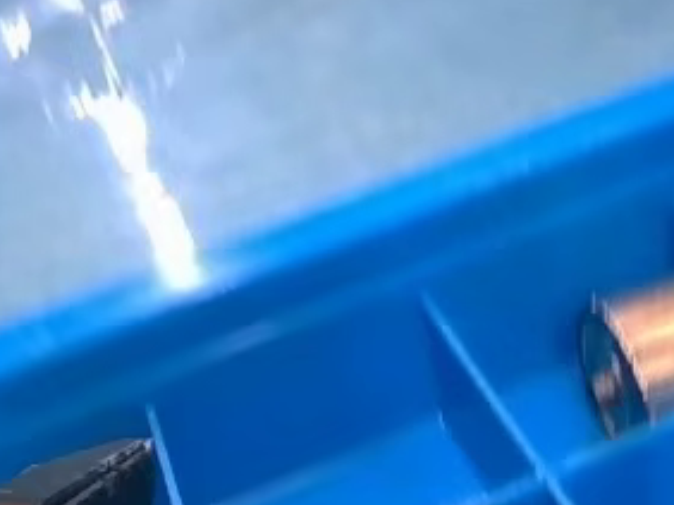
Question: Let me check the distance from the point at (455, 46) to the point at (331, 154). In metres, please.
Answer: around 0.074 m

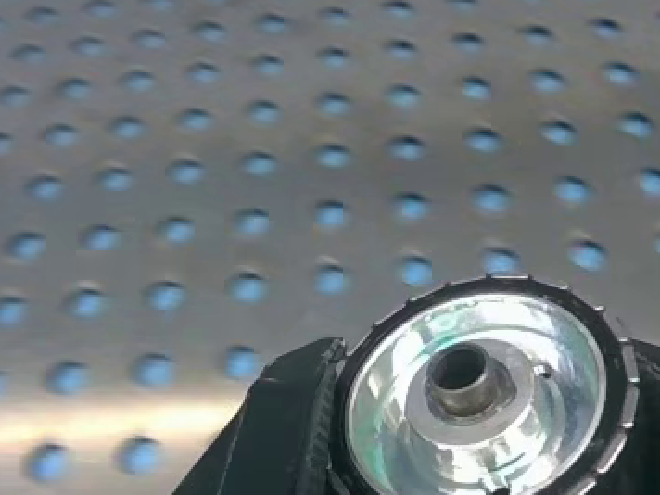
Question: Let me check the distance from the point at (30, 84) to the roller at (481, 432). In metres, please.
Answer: around 0.160 m

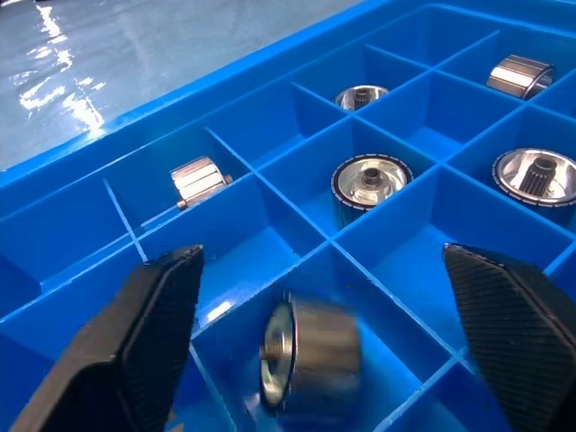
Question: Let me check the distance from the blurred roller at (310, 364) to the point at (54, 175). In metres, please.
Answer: around 0.133 m

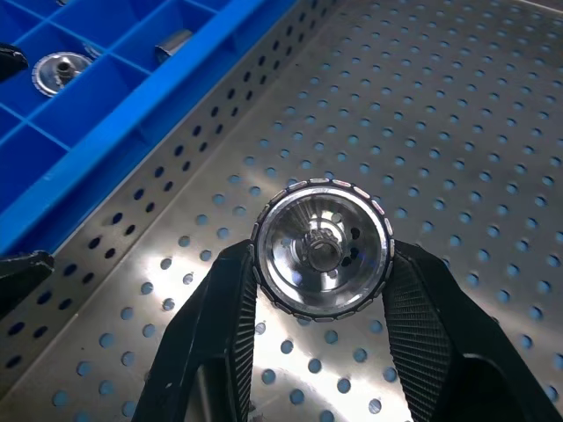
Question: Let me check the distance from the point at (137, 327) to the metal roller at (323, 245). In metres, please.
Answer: around 0.134 m

